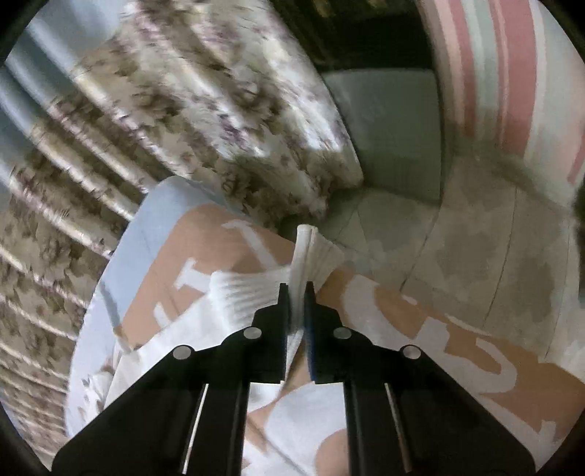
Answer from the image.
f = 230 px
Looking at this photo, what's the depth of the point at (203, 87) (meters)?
0.402 meters.

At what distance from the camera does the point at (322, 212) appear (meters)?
0.820 meters.

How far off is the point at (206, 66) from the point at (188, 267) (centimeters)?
46.1 centimeters.

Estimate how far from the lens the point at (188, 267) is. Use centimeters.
21.0 centimeters.

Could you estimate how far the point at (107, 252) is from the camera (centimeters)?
48.7 centimeters.

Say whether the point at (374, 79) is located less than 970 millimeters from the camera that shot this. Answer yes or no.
Yes.

